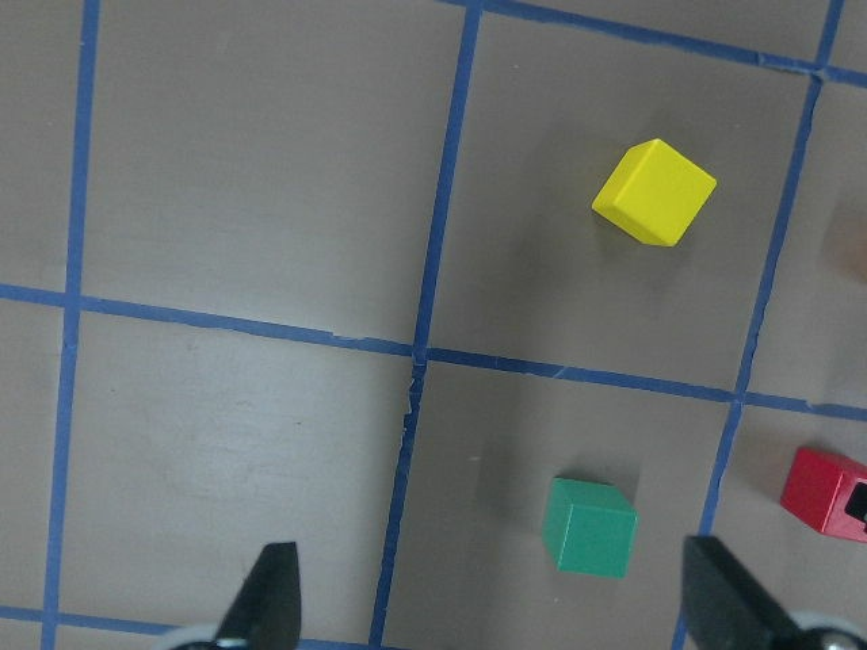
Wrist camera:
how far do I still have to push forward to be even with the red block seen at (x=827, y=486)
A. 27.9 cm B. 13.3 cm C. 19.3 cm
A
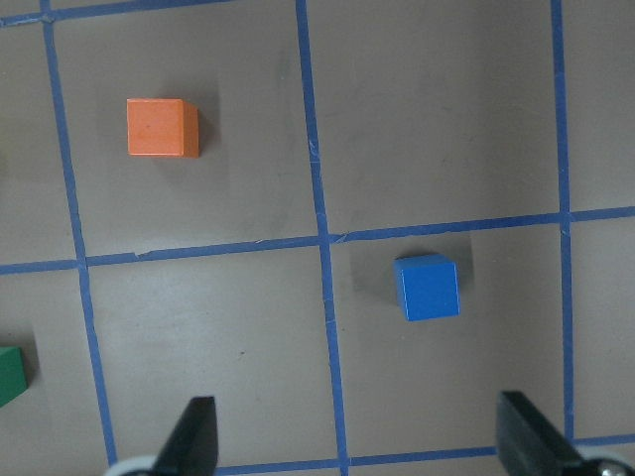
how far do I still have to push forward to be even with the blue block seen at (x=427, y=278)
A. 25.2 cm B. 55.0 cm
A
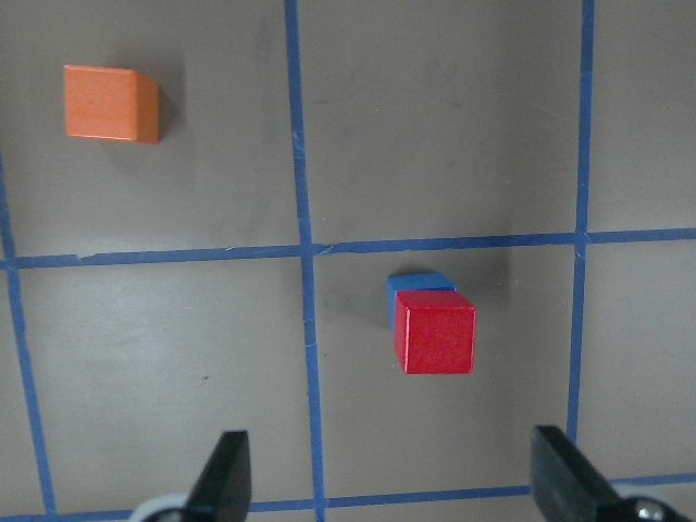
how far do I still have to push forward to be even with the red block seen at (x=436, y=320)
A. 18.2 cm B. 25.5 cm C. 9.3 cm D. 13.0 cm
A
